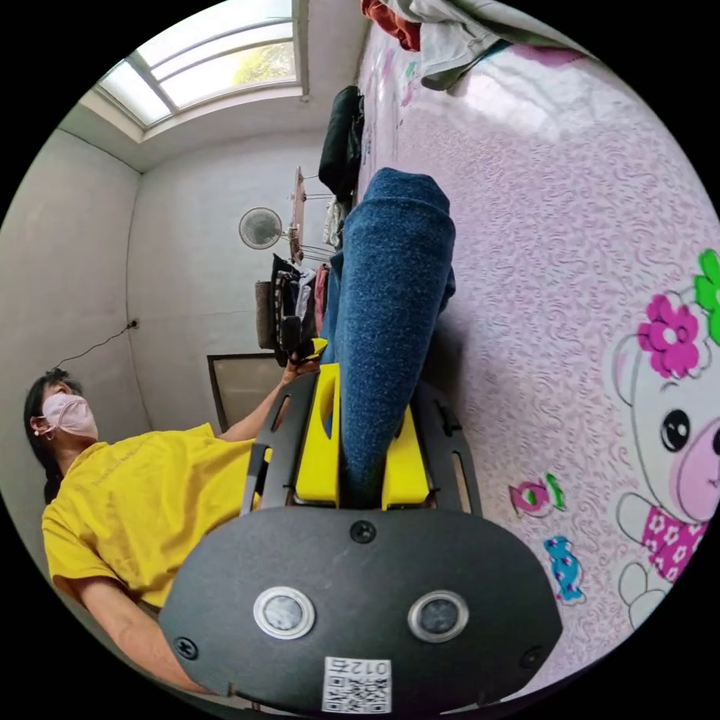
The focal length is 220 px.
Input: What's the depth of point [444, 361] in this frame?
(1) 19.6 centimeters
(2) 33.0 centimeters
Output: 1
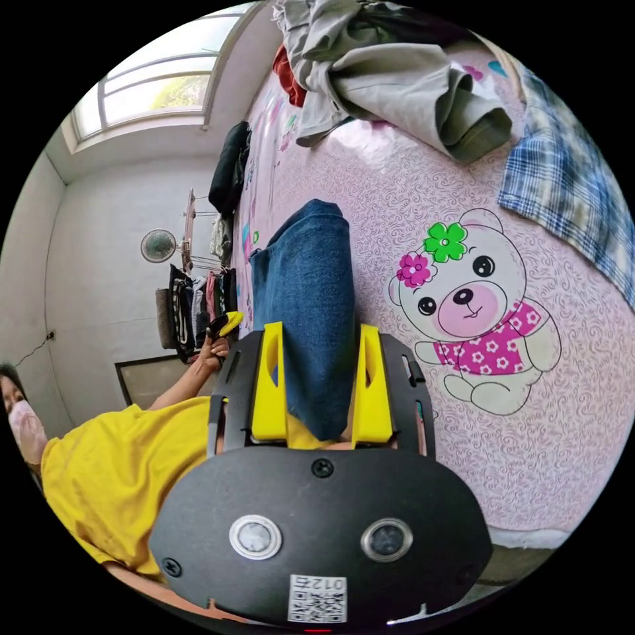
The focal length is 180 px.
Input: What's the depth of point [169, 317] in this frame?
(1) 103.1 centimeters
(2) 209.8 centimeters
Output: 1
